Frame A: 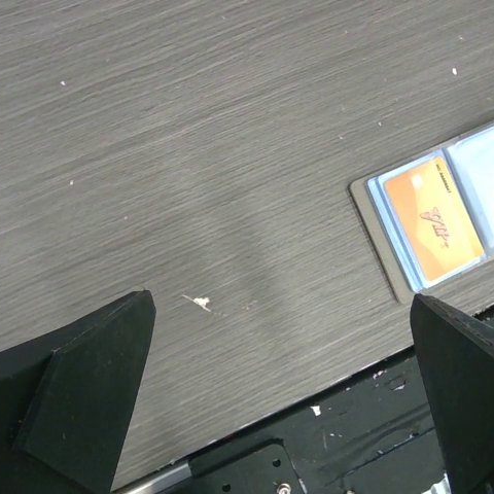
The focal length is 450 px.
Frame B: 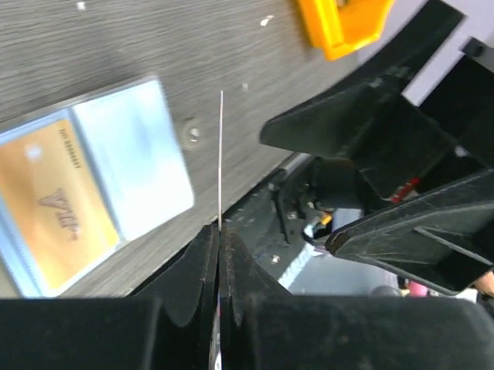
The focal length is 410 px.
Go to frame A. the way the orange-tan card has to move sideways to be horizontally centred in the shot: left.
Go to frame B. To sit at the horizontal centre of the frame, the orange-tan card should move right.
